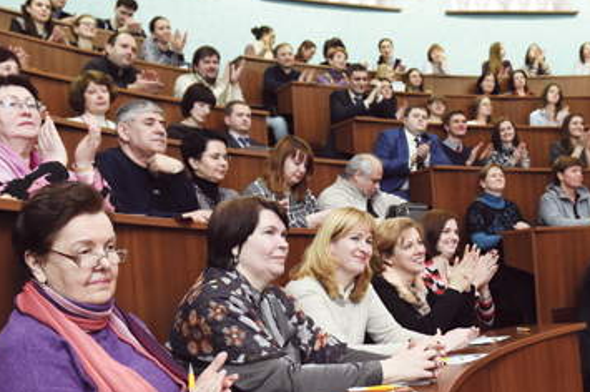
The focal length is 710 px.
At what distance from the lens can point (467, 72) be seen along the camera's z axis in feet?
27.1

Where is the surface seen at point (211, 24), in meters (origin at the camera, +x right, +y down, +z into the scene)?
(-0.82, -1.73, 7.45)

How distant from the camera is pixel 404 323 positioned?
2.20 meters

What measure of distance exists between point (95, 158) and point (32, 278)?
1314mm

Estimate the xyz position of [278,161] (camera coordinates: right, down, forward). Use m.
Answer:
(-0.06, -0.13, 2.78)

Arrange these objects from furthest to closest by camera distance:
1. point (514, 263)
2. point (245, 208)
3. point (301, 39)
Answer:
point (301, 39) > point (514, 263) > point (245, 208)

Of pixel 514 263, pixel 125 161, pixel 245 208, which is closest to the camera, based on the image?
pixel 245 208

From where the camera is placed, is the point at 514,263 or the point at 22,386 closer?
the point at 22,386

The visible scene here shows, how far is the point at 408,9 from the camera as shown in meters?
8.19

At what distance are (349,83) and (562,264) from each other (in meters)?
2.11

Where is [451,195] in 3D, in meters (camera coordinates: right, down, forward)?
(0.81, -0.01, 3.62)

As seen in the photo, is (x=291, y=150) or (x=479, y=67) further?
(x=479, y=67)

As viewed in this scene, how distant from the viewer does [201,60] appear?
4.57 m

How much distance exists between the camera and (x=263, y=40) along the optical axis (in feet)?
20.7

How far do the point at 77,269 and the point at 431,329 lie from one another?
137cm

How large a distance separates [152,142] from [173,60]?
322 centimetres

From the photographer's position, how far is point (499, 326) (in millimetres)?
3333

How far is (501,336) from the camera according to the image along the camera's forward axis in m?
2.06

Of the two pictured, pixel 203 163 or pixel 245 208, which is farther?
pixel 203 163

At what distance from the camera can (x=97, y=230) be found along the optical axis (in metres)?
1.17

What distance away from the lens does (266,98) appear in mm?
5291

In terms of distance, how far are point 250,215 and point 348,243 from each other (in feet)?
1.43

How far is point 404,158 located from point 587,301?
139 cm
